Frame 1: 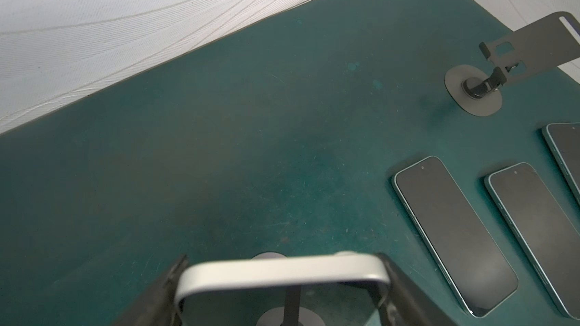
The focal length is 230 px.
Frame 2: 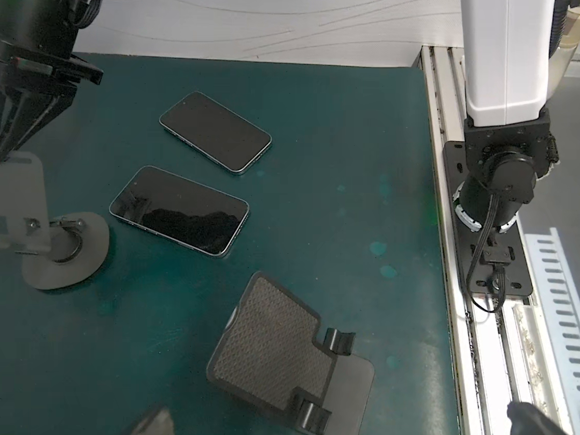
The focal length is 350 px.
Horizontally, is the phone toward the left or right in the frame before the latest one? right
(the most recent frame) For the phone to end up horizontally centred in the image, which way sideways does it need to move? right
